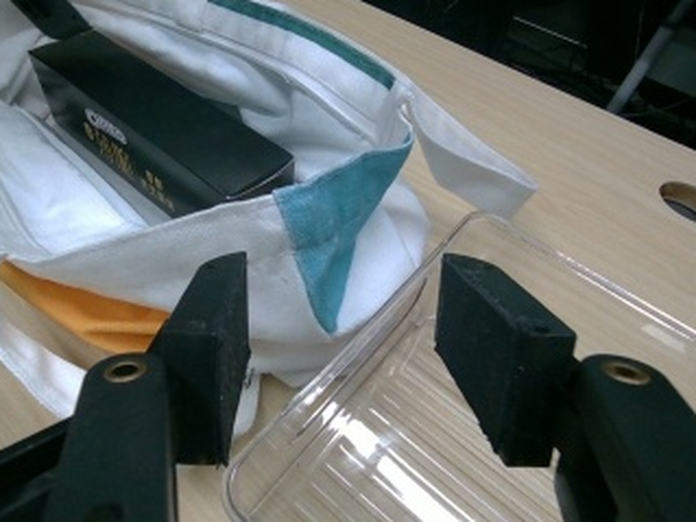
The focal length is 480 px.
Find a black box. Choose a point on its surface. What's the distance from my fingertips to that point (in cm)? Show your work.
Where the fingertips would meet: pixel (340, 287), depth ≈ 11.2 cm
Black box: pixel (182, 149), depth ≈ 24.6 cm
Ahead = object depth - fingertip depth = 24.6 - 11.2 = 13.4 cm
Right of the fingertips ≈ -7.1 cm
Down from the fingertips ≈ -6.3 cm
Distance = √(ahead² + right² + down²) = √(13.4² + (-7.1)² + (-6.3)²) = 16.4 cm
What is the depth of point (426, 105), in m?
0.226
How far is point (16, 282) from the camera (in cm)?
20.0
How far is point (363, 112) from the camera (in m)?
0.257
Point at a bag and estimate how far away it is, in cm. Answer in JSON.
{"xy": [330, 234], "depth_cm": 16.9}
